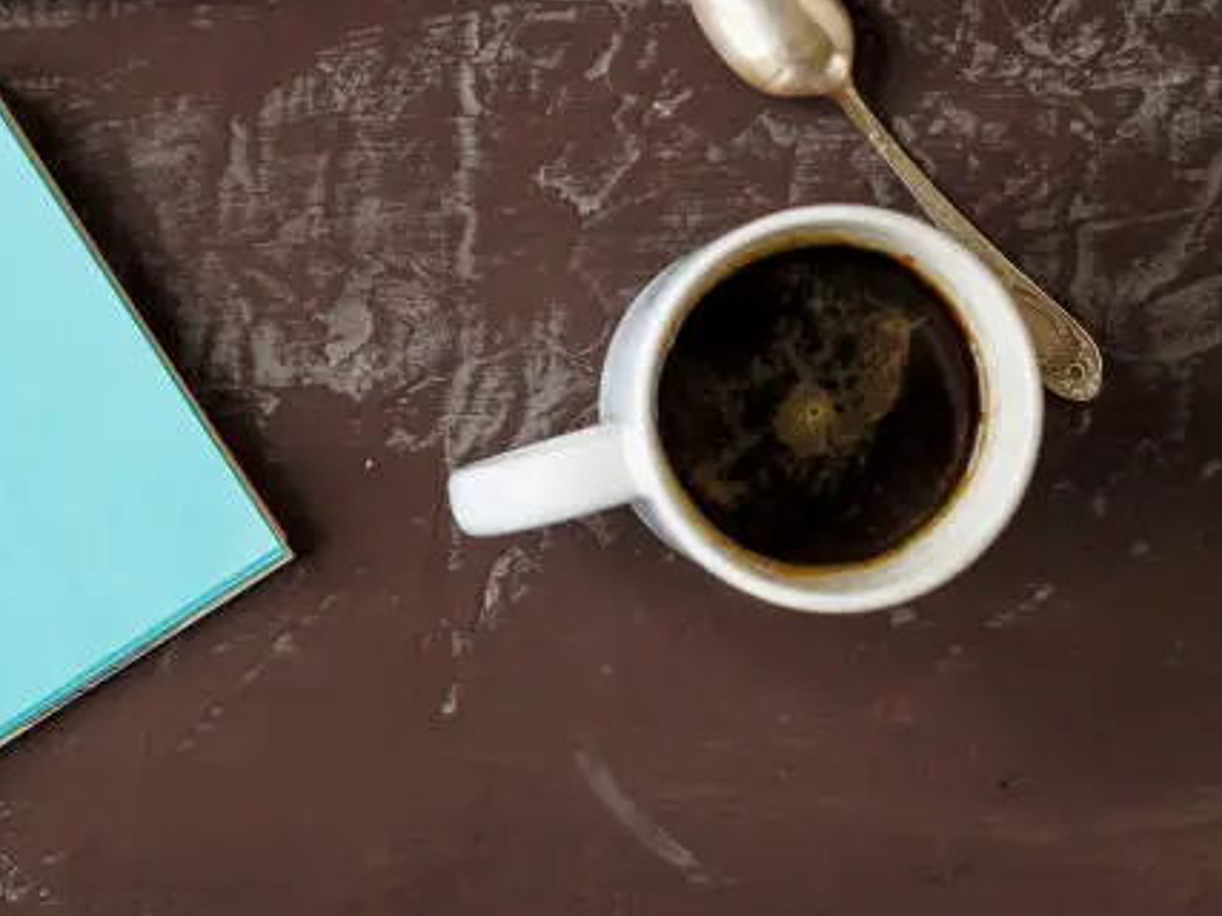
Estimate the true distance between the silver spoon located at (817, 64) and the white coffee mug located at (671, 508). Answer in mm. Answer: about 127 millimetres
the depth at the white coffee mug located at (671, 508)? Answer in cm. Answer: about 53.9 centimetres
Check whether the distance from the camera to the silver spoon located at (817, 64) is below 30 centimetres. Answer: no
